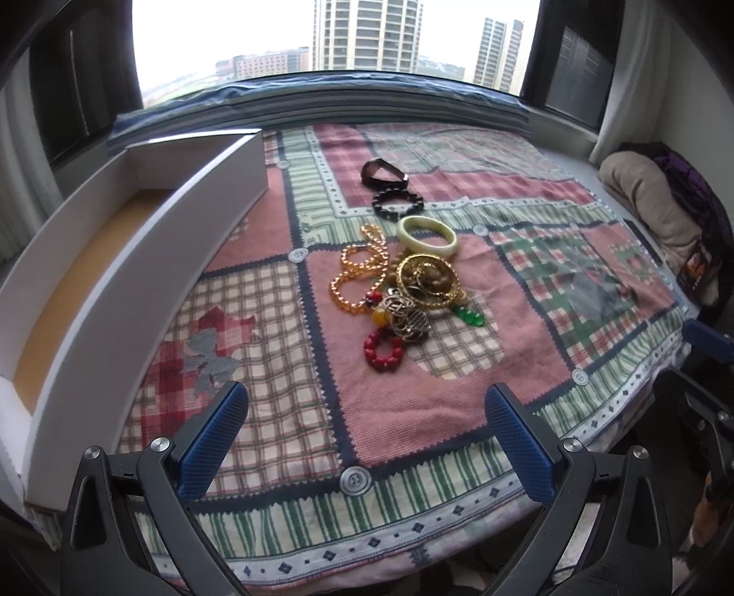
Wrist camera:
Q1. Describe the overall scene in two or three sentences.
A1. A pile of bracelets, beads and other jewelry lies on a surface covered with a patchwork-patterned cloth, with an open white box to the left. Behind it is a window looking out on tall buildings. Black and blue gripper fingers reach in from the bottom of the view.

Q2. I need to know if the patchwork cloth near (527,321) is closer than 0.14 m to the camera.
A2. Nope.

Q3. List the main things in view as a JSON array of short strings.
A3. ["white open box", "patchwork cloth", "gold-coloured bead strand", "red bead bracelet", "black bead bracelet", "dark band", "pale green bangle", "gold-coloured jewelry", "green pendant", "window", "tall buildings", "gripper fingers"]

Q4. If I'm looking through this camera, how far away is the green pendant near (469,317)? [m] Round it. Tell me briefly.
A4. Around 0.27 m.

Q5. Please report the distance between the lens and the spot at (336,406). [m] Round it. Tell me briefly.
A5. Maybe 0.21 m.

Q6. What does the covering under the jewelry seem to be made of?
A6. Fabric

